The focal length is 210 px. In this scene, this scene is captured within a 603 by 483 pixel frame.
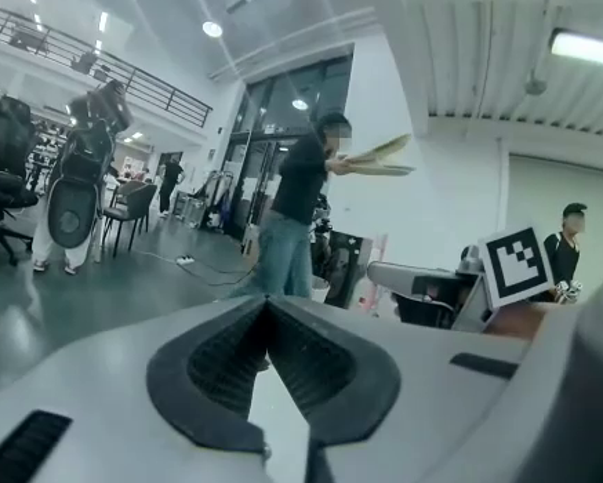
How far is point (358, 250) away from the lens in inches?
86.01

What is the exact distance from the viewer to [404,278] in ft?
0.754

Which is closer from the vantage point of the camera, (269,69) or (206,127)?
(269,69)

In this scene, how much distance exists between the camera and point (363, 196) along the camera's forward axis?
293.9 centimetres

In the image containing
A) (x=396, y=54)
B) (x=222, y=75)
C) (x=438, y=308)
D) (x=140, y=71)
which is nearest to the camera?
(x=438, y=308)

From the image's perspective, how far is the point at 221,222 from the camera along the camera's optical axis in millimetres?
4524

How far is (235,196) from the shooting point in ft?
15.089

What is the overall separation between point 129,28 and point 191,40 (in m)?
1.816

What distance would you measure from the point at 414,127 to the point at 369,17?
2.626 m

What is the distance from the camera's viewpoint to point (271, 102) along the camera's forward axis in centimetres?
447.8

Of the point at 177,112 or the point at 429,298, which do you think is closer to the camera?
the point at 429,298

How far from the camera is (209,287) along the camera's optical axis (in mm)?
1882

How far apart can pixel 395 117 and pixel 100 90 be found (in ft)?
11.530

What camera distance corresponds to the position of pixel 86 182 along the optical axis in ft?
2.830

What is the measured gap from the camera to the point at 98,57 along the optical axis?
2.227 metres

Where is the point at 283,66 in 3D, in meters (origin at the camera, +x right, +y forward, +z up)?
(-0.282, 3.989, 4.258)

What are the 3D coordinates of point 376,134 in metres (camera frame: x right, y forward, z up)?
(1.180, 2.849, 1.551)

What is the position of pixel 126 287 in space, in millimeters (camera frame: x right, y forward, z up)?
(-1280, 1251, -418)

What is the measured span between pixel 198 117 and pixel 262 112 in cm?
211.9

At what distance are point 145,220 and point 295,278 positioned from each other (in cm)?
283.0

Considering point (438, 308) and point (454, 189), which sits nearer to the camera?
point (438, 308)

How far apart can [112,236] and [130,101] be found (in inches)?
159.64

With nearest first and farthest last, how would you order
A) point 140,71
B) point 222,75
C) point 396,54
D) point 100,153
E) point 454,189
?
point 100,153 < point 396,54 < point 454,189 < point 140,71 < point 222,75
